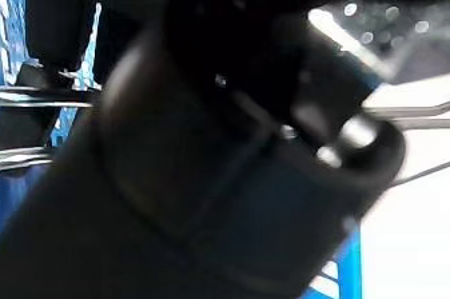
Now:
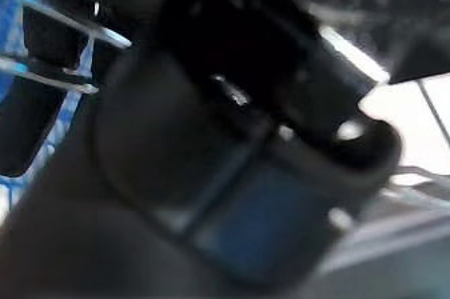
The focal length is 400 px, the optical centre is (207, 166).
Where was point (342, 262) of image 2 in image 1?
out of view
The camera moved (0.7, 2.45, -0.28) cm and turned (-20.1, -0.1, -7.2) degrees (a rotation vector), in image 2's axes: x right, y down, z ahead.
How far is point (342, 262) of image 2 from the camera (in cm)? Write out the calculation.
Match in image 1: out of view, so can't triangulate
Estimated depth ≈ 67.6 cm
